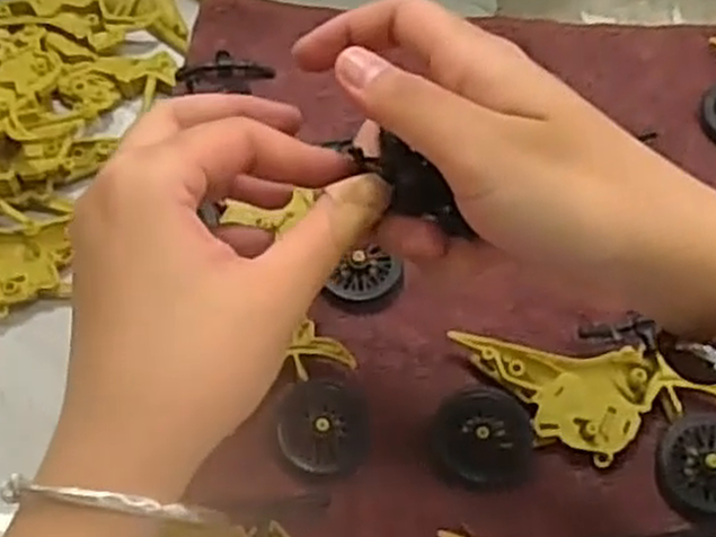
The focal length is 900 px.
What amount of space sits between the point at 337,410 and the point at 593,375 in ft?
0.336

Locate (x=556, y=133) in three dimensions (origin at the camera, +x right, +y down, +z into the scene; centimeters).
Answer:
(5.2, -3.5, 23.9)

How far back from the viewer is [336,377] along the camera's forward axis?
0.361m

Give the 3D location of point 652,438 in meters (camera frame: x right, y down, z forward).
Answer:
(0.113, 0.065, 0.352)

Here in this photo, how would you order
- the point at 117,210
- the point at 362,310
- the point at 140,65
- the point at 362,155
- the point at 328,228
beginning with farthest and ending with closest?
the point at 140,65 > the point at 362,310 > the point at 362,155 > the point at 328,228 > the point at 117,210

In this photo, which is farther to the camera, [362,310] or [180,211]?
[362,310]

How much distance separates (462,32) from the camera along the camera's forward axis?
26.5cm

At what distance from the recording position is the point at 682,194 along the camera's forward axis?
241 mm

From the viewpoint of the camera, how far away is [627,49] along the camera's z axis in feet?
1.459

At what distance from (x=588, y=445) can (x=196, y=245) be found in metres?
0.189

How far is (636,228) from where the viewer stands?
235mm

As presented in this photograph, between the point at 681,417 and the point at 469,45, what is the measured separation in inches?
7.05

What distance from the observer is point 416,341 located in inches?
14.65

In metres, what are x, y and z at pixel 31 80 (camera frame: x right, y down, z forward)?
(-0.153, -0.088, 0.417)

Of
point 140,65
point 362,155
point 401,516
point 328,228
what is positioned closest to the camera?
point 328,228

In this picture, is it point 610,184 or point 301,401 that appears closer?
point 610,184

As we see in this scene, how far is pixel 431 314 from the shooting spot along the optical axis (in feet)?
1.240

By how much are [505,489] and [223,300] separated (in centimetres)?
16.0

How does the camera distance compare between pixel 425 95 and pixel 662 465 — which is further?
pixel 662 465

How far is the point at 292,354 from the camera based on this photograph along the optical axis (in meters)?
0.362

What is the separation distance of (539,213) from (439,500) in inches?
5.63

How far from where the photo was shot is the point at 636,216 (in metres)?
0.235

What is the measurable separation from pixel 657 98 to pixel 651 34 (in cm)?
4.0
